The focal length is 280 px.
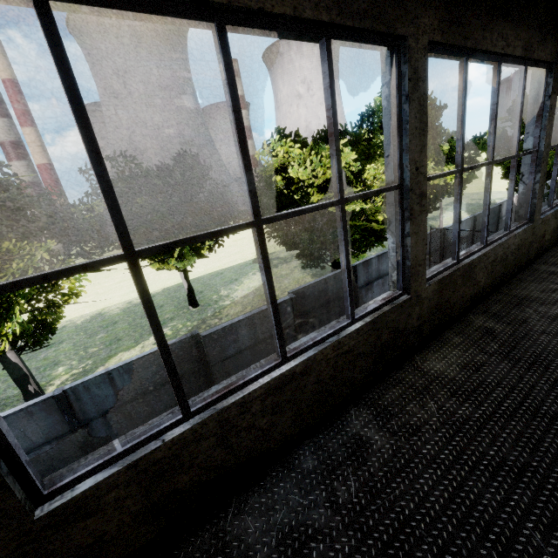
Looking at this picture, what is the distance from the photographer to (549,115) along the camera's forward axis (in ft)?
15.9

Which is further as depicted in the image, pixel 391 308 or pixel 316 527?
pixel 391 308

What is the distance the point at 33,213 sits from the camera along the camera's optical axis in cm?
999

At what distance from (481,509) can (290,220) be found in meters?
10.2

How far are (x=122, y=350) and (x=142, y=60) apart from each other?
66553 mm

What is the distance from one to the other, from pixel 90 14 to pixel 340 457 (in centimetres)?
372

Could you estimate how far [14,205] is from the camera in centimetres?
892

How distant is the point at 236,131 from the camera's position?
193 cm

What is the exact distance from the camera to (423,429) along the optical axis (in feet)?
9.02

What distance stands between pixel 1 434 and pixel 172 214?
51.2 ft

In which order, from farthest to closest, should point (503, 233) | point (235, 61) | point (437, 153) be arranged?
point (235, 61) → point (437, 153) → point (503, 233)

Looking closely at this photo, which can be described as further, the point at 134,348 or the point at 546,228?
the point at 134,348

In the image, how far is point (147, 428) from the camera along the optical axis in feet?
7.01

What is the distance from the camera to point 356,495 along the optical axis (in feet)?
7.53

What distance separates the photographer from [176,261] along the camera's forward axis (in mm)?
16859

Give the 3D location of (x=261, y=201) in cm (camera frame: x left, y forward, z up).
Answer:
(79, 1301, 360)

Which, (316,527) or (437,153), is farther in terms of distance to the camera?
(437,153)

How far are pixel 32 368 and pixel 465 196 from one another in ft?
172

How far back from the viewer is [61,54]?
1376mm

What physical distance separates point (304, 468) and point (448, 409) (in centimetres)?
162

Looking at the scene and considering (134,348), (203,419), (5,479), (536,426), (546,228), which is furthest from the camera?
(134,348)

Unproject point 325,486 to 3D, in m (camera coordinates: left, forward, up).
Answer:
(-0.40, 2.40, -1.78)

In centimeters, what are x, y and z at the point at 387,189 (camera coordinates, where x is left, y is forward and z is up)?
(-114, 293, 94)
